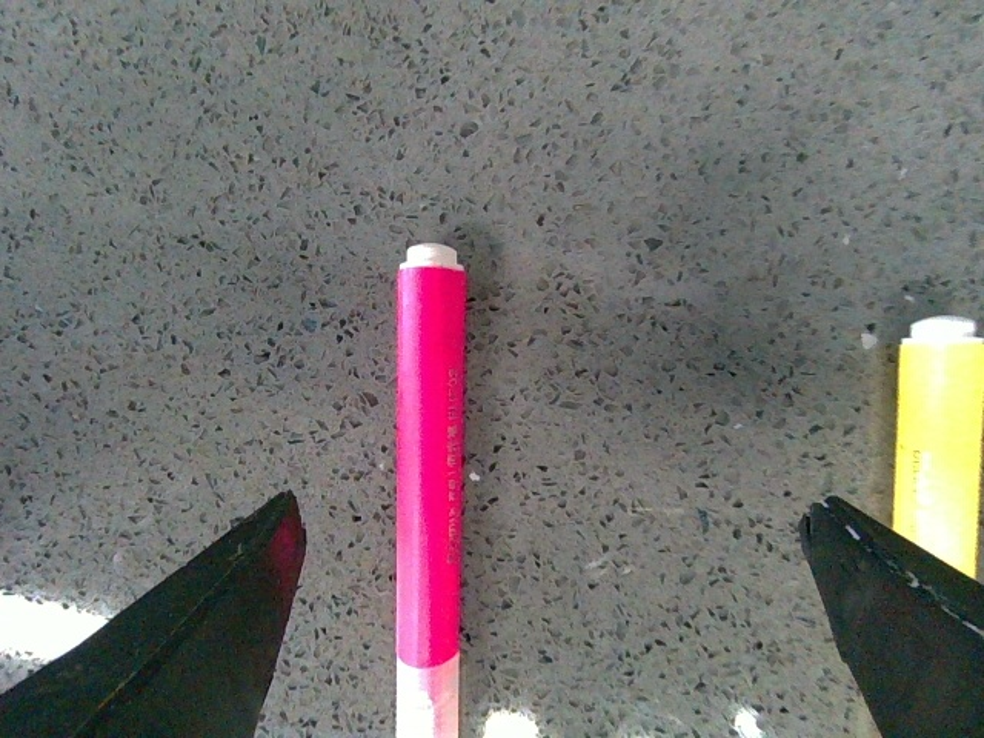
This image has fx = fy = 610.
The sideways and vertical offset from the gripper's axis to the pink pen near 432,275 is 2.2 centimetres left and 2.0 centimetres up.
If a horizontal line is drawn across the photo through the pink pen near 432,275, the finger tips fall below it.
